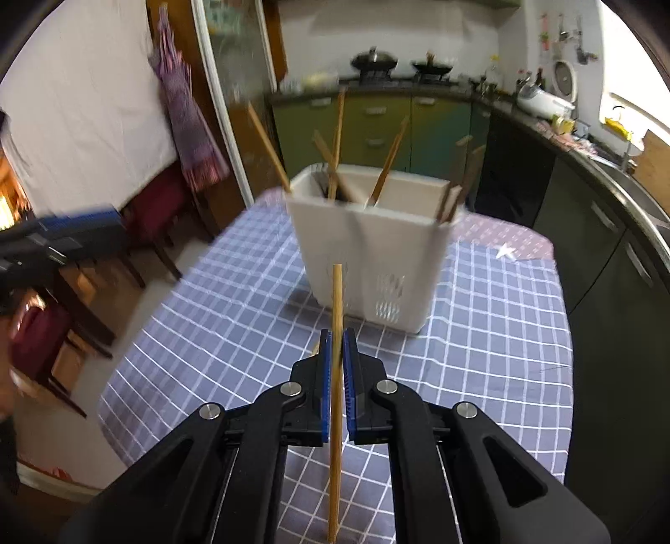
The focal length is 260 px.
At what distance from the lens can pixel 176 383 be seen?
260mm

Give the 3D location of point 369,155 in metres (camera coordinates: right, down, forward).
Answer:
(0.245, -0.806, 1.576)

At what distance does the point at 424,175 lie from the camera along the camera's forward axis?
1.65 m

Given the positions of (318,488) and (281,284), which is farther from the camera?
(281,284)

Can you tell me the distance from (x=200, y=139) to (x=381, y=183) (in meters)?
1.16

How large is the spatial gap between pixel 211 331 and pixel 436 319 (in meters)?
0.28

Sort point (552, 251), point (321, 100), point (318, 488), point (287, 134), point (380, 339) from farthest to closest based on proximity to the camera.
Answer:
point (287, 134)
point (321, 100)
point (552, 251)
point (380, 339)
point (318, 488)

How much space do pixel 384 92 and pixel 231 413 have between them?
1.66m

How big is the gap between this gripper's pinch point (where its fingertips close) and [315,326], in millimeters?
175

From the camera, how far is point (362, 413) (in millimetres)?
70

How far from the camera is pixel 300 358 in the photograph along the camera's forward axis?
10.82 inches

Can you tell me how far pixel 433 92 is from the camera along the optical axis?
1.17 m

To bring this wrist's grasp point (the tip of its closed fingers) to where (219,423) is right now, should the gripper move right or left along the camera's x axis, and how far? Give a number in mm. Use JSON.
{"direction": "left", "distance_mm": 34}

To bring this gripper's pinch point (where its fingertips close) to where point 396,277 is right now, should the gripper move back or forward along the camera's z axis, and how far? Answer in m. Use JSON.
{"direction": "forward", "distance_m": 0.086}

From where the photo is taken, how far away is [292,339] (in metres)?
0.29

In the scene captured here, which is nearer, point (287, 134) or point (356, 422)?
point (356, 422)

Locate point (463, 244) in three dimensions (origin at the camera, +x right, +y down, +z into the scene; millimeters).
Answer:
(205, -50, 367)

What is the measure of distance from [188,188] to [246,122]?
0.52 meters

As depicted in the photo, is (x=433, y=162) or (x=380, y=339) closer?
(x=380, y=339)

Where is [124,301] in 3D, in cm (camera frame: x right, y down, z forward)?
(-149.2, 18.2, 139.9)

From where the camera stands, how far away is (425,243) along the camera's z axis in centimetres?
17.4

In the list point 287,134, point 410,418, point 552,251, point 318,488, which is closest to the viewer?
point 410,418

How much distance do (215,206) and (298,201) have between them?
1399 mm

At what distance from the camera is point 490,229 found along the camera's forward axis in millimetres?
384

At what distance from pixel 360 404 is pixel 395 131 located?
169.2 centimetres

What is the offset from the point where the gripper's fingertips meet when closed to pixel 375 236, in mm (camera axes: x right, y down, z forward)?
(31, -66, 62)

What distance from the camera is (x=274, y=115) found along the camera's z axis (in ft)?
4.62
